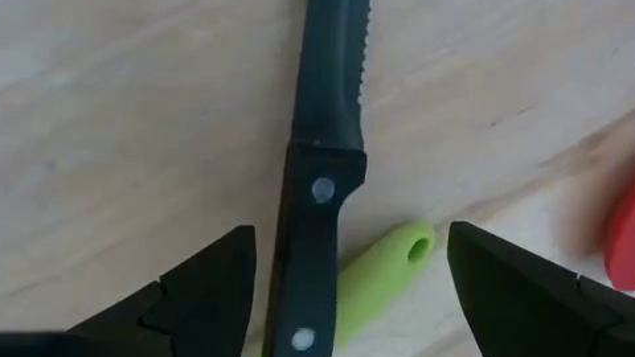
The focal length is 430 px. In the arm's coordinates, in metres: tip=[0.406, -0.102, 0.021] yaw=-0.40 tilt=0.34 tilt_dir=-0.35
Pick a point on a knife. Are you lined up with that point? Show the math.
Knife: pixel (324, 156)
Where the gripper would land: (344, 233)
Error right in the picture ≈ -0.004 m
Error up in the picture ≈ 0.020 m
Picture right, in the arm's axes = (cos(yaw), sin(yaw)) = (cos(-0.40), sin(-0.40)) = (0.921, -0.389)
Picture up, in the arm's axes = (-sin(yaw), cos(yaw)) = (0.389, 0.921)
Move = error right * picture right + error up * picture up = -0.004 * (0.921, -0.389) + 0.020 * (0.389, 0.921) = (0.004, 0.020) m
New position = tip + move = (0.406, -0.102) + (0.004, 0.020) = (0.410, -0.082) m
Length of the move = sqrt(0.004^2 + 0.020^2) = 0.02040 m
Lined up (within 0.02 m)? 0.02040 >= 0.02, so no
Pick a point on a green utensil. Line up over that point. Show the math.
Green utensil: pixel (377, 277)
Where the gripper would land: (344, 233)
Error right in the picture ≈ 0.017 m
Error up in the picture ≈ -0.024 m
Picture right, in the arm's axes = (cos(yaw), sin(yaw)) = (cos(-0.40), sin(-0.40)) = (0.921, -0.389)
Picture up, in the arm's axes = (-sin(yaw), cos(yaw)) = (0.389, 0.921)
Move = error right * picture right + error up * picture up = 0.017 * (0.921, -0.389) + (-0.024) * (0.389, 0.921) = (0.006, -0.029) m
New position = tip + move = (0.406, -0.102) + (0.006, -0.029) = (0.412, -0.131) m
Length of the move = sqrt(0.006^2 + (-0.029)^2) = 0.030 m
Lined up before moving (within 0.02 m)? 0.030 >= 0.02, so no
